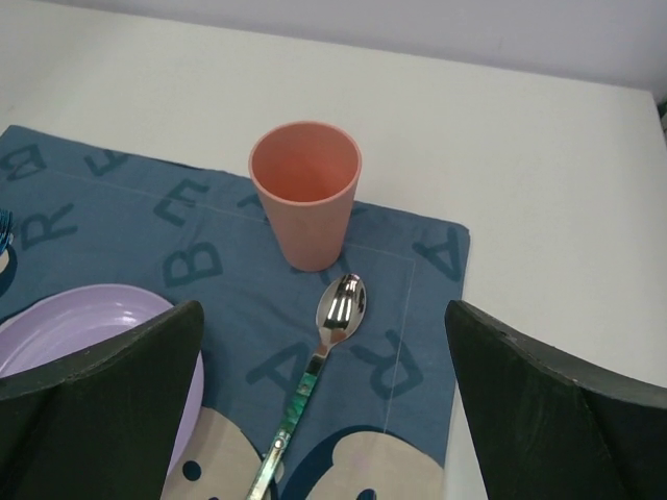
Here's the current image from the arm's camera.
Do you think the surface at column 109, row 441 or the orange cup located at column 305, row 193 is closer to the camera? the surface at column 109, row 441
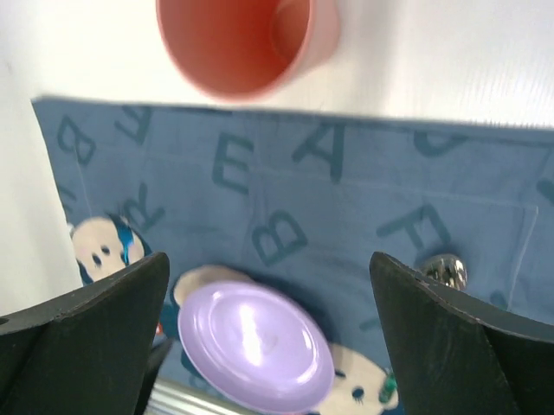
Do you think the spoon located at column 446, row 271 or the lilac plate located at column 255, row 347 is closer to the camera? the spoon
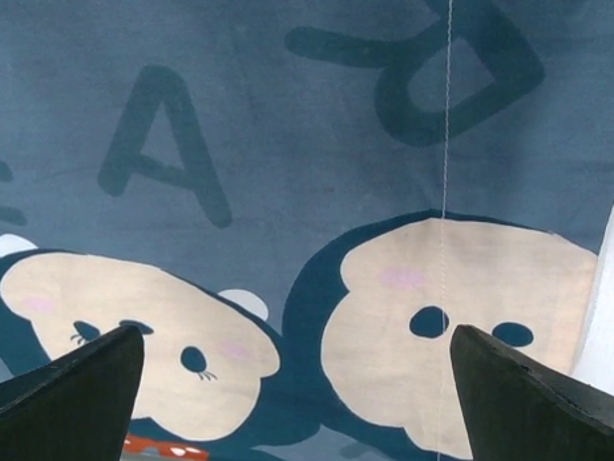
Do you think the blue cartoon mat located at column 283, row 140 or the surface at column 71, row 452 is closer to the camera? the surface at column 71, row 452
